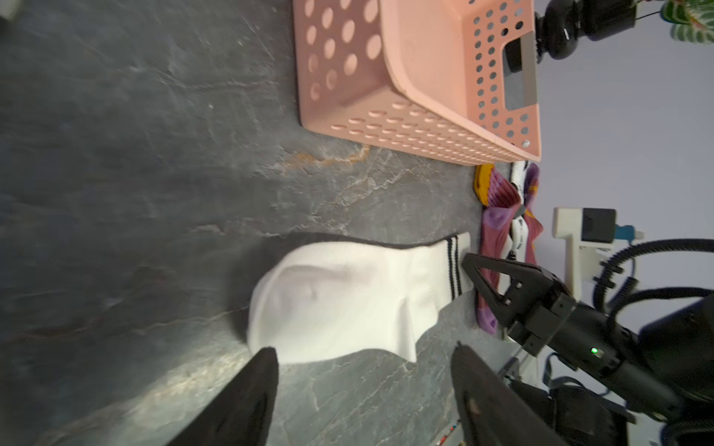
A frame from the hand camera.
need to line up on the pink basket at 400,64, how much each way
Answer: Right by 16 mm; up by 95 mm.
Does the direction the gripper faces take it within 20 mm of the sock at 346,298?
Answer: No.
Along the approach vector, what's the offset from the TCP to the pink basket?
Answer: About 51 mm.
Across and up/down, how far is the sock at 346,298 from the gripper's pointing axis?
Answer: Left by 10 mm; down by 38 mm.
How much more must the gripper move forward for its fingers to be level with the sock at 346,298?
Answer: About 73 mm.
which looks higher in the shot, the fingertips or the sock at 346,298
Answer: The sock at 346,298.
